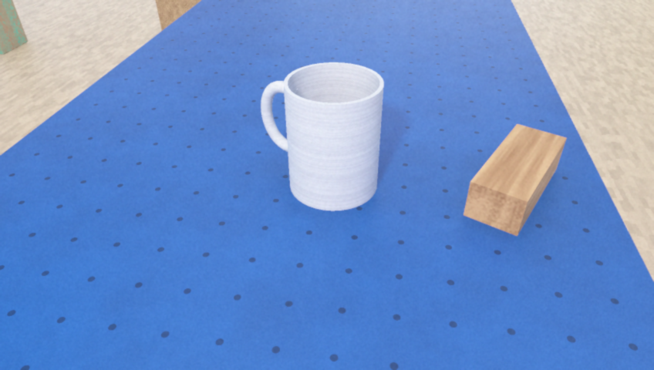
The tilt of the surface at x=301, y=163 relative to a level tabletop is 90 degrees.
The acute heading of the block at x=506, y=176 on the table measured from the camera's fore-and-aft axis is 36 degrees.
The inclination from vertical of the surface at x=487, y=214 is 0 degrees.
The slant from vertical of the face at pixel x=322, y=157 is 0 degrees.
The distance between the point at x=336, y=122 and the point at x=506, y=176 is 14.2 cm.
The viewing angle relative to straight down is 54 degrees.
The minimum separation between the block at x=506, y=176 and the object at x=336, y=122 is 7.6 cm.
